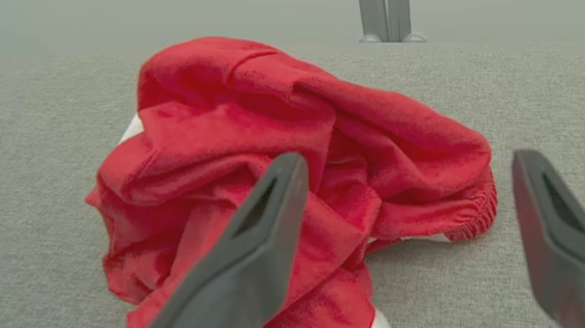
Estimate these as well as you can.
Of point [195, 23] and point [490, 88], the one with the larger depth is point [195, 23].
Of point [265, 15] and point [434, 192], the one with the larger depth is point [265, 15].
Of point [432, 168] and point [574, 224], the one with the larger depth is point [432, 168].
